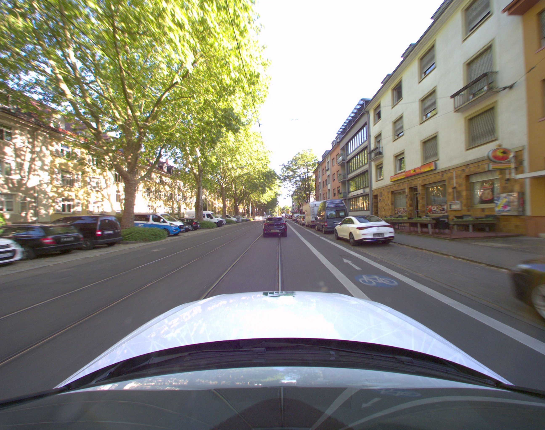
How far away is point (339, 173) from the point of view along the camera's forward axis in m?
33.0

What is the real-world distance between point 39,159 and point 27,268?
767 inches

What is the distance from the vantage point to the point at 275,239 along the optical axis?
13.2 meters

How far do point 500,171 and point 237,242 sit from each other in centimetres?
1324

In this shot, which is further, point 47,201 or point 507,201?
point 47,201

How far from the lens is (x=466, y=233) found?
32.4 feet

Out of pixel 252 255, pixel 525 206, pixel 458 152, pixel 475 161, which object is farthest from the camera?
pixel 458 152

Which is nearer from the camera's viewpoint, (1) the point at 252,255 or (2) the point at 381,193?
(1) the point at 252,255

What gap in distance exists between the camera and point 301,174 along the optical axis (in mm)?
51866

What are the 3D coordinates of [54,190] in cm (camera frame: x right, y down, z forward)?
(-2247, -234, 2063)

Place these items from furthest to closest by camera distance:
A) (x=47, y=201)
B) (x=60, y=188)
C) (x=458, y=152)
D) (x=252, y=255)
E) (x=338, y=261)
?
(x=60, y=188)
(x=47, y=201)
(x=458, y=152)
(x=252, y=255)
(x=338, y=261)

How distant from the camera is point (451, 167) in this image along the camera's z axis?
12.6 meters

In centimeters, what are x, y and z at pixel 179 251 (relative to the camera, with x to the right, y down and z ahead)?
(-432, 167, 912)

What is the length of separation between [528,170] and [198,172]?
26.1 metres

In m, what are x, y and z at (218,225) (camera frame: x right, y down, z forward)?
(-8.43, 1.66, 29.76)

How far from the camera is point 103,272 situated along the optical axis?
19.7ft

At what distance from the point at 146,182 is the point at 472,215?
41206 mm

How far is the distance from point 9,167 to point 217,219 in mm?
19355

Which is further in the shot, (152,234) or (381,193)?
(381,193)

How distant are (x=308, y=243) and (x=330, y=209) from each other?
6168 millimetres

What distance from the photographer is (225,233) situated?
61.0 feet

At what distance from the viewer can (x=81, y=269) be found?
6557 mm

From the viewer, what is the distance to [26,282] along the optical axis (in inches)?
209
